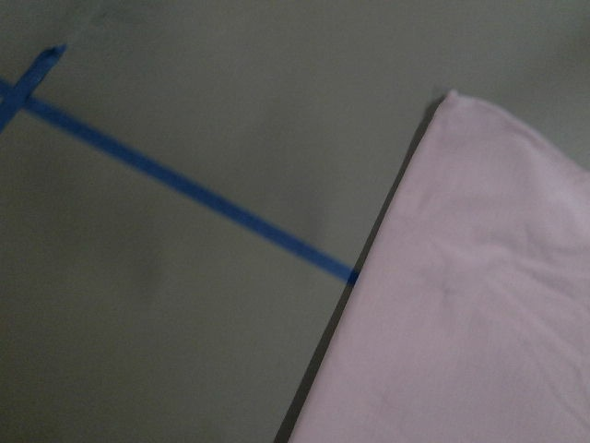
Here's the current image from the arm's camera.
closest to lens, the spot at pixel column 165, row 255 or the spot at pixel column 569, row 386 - The spot at pixel column 165, row 255
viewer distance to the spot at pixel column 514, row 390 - 266 mm
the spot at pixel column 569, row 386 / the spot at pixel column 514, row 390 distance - 40 mm
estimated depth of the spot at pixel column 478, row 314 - 266 mm
